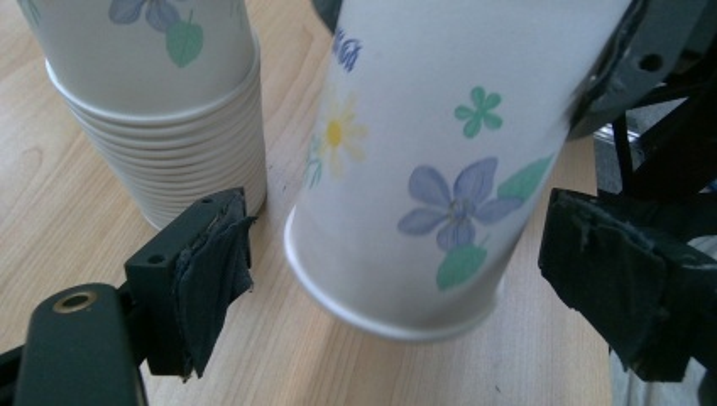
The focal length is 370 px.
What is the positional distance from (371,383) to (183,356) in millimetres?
129

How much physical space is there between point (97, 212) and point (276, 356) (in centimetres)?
12.6

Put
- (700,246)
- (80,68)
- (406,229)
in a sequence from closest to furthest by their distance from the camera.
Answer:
(406,229) < (80,68) < (700,246)

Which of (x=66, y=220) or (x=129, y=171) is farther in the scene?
(x=66, y=220)

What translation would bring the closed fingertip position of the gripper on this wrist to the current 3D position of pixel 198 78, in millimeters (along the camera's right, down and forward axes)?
(-61, -42, 5)

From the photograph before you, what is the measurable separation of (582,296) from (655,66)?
5.3cm

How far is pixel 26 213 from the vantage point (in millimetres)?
192

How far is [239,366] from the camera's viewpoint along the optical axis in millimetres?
172

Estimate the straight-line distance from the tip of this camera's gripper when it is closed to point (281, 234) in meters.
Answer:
0.114

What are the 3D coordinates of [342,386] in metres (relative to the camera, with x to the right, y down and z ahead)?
(-0.008, 0.088, 0.176)

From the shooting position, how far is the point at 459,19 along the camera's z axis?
6.4cm

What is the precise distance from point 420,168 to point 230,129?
0.308 ft

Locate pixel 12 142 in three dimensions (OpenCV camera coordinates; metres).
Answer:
(-0.200, -0.035, 0.210)

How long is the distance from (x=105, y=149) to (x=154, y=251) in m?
0.098

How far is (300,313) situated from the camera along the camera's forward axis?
0.189 metres

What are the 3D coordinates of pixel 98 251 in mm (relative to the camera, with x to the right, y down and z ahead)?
(-134, 25, 188)

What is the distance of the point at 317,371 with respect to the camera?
0.581 feet

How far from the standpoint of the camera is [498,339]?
200 millimetres

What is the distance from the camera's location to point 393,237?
0.282ft

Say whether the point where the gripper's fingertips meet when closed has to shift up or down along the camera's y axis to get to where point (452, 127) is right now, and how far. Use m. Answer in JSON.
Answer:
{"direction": "up", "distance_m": 0.017}

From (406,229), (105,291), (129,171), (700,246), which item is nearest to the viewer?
(105,291)

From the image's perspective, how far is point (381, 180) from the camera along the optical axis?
8.1cm

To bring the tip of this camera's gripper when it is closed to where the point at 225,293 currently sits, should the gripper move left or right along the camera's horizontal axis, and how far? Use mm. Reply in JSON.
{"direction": "left", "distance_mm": 41}

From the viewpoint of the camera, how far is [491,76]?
2.70 inches

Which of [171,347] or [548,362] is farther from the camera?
[548,362]

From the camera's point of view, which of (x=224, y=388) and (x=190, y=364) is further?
(x=224, y=388)
